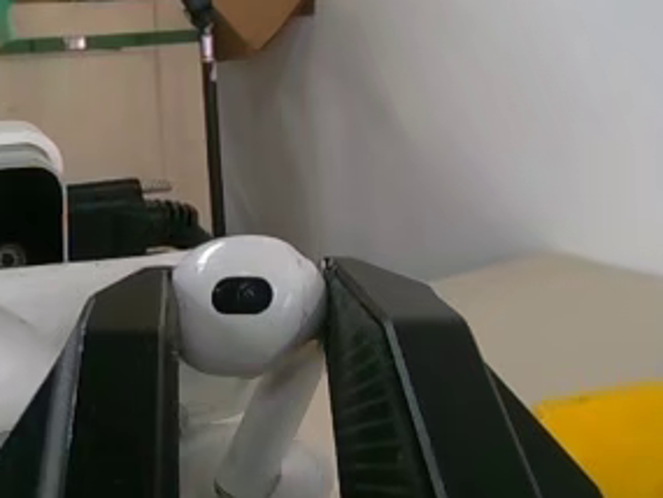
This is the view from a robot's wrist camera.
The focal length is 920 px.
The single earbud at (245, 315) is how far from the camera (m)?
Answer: Its depth is about 0.094 m.
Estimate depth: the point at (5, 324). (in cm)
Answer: Somewhere near 12.1 cm.
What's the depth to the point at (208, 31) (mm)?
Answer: Close to 1044 mm.
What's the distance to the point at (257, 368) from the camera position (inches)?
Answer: 3.7 in, roughly.
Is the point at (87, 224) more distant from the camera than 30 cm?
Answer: No
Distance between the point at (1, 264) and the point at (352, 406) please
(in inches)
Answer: Around 4.9 in.
